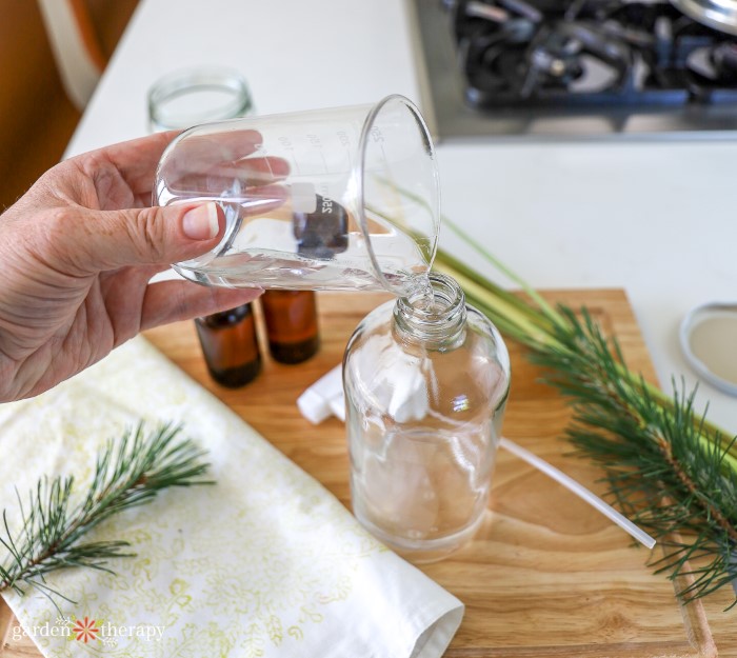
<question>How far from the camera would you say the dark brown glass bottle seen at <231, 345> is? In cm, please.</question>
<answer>51.3 cm</answer>
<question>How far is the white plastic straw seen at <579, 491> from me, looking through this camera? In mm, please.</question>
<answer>472 mm</answer>
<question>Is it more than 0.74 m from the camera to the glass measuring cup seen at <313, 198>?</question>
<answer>no</answer>
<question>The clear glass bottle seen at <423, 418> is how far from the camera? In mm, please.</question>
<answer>448 mm</answer>
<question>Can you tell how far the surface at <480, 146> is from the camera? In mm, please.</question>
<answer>657 mm</answer>
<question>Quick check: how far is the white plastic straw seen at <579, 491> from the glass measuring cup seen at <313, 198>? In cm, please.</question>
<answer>17.0 cm</answer>
